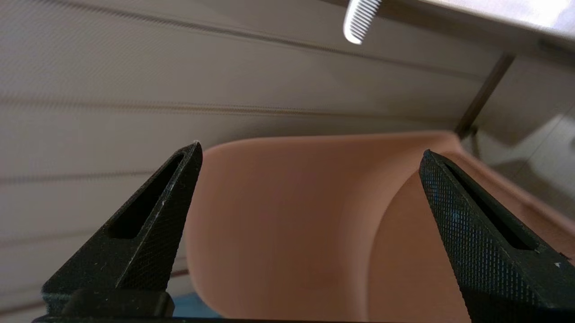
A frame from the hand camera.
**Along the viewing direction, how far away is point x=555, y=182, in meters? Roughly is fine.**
0.73 m

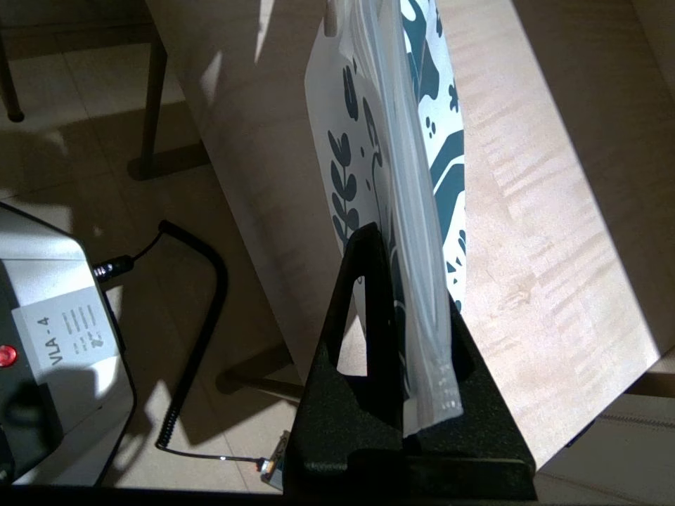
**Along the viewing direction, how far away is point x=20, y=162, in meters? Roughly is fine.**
0.87 m

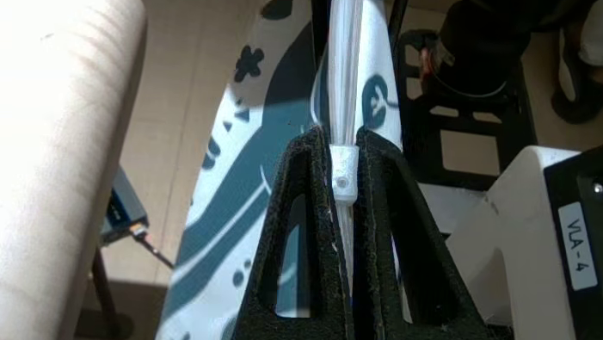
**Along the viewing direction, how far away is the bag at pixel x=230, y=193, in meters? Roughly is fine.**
0.17 m

